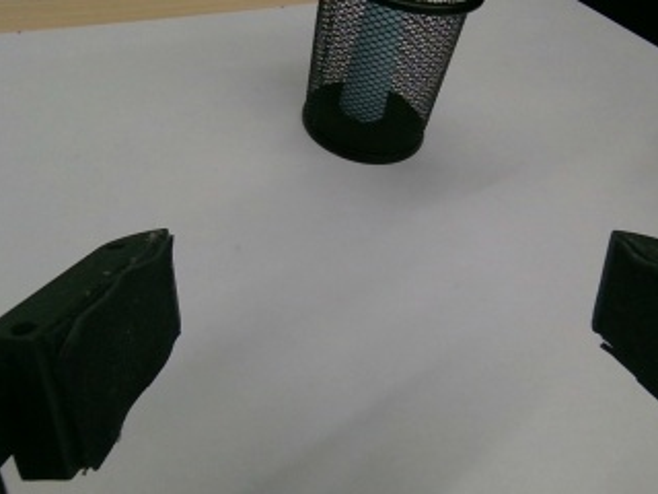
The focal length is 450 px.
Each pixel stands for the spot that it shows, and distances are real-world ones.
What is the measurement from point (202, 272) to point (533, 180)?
0.22 m

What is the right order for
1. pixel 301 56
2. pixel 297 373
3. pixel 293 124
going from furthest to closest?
pixel 301 56 > pixel 293 124 > pixel 297 373

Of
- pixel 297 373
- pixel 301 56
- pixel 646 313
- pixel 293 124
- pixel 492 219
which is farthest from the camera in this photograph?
pixel 301 56

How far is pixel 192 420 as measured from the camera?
16.7 centimetres

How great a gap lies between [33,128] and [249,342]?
0.18 metres

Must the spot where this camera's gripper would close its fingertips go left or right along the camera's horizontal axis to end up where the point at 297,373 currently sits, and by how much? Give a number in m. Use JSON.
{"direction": "left", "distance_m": 0.030}

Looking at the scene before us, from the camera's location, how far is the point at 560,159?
31.3cm

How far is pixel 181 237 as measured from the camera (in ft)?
0.72

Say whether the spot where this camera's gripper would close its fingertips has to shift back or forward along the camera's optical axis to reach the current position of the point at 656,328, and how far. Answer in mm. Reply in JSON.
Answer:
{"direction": "back", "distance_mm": 41}

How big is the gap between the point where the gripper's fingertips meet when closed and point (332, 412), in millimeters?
88

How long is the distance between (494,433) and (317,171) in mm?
166

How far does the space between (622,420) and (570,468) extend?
39 millimetres

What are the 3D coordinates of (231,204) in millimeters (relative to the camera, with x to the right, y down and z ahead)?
(-51, -22, 238)

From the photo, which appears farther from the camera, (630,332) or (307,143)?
(307,143)

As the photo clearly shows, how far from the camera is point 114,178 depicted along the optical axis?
0.24 m

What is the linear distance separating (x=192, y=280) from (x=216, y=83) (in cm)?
16.2

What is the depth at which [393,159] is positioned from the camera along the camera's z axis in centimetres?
27.8

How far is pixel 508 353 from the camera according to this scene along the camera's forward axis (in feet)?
0.67

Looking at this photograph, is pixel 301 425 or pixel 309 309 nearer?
pixel 301 425

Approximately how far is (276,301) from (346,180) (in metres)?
0.09

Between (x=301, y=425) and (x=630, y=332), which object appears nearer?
(x=630, y=332)

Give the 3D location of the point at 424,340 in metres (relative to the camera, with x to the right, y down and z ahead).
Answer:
(0.044, 0.043, 0.202)

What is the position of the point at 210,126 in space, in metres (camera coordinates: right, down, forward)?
(-0.072, -0.073, 0.276)

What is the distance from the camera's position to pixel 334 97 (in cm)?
25.3

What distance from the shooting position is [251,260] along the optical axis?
21.7cm

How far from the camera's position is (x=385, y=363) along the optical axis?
0.19 metres

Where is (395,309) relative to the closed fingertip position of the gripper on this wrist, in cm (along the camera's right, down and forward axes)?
(1.4, 2.3, 9.9)
